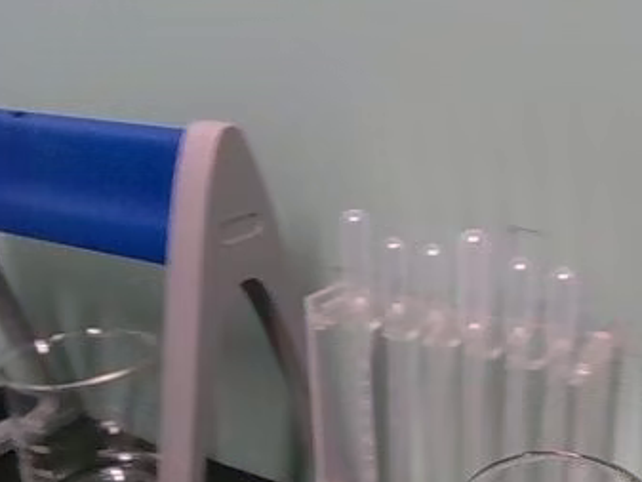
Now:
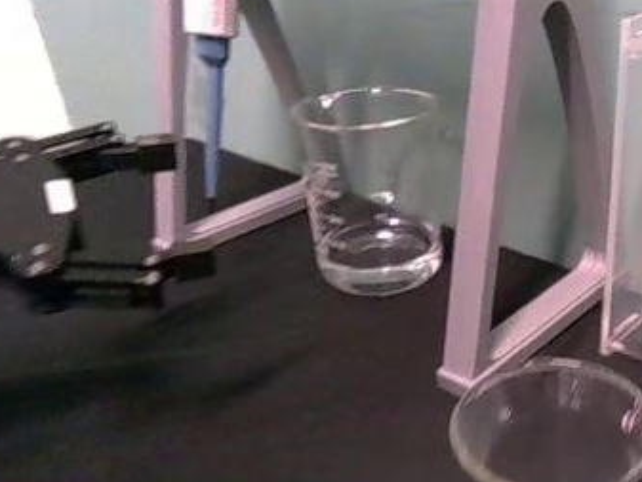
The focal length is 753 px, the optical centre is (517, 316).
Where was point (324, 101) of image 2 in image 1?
[40, 347]
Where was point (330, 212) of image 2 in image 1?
[39, 466]
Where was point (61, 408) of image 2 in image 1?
out of view
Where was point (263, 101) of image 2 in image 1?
out of view
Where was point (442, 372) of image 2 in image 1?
out of view
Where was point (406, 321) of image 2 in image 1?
out of view
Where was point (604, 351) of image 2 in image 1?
out of view
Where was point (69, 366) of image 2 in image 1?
out of view
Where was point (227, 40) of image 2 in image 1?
out of view
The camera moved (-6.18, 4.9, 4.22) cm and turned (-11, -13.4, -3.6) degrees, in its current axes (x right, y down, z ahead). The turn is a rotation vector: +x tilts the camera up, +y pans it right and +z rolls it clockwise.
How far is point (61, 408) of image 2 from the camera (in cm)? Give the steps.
In image 1: out of view, so can't triangulate
Estimated depth: about 39.8 cm
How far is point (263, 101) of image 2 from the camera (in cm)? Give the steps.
In image 1: out of view, so can't triangulate
Estimated depth: about 67.5 cm
